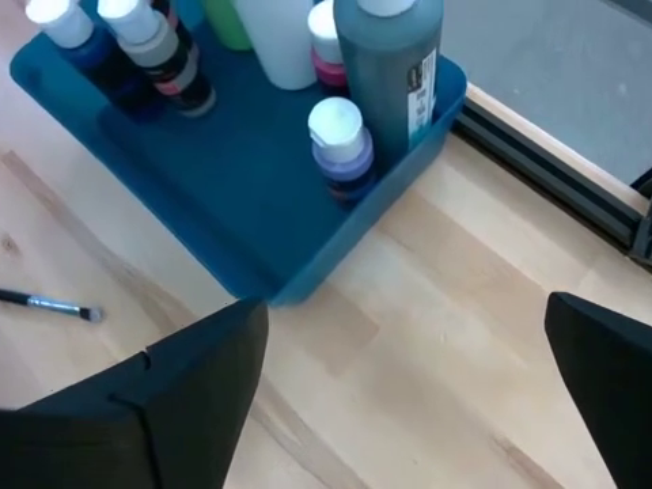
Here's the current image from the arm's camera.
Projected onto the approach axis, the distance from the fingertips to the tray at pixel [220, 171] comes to 23.1 centimetres.
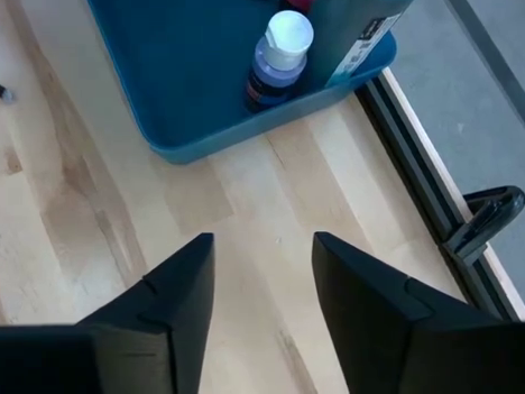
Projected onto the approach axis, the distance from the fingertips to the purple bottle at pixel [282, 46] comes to 12.4 centimetres.
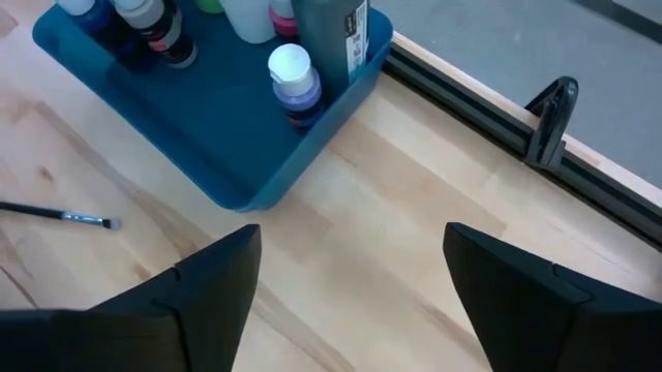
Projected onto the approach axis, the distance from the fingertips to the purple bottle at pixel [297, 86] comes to 13.1 centimetres.
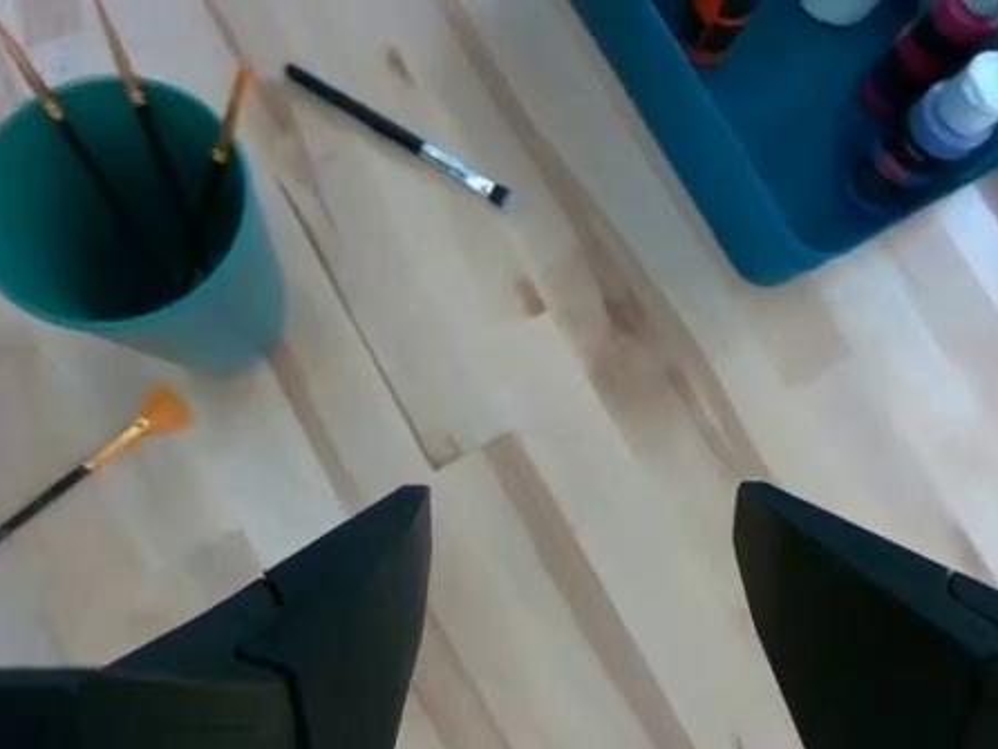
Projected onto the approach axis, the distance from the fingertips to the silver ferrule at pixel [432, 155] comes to 29.0 centimetres.
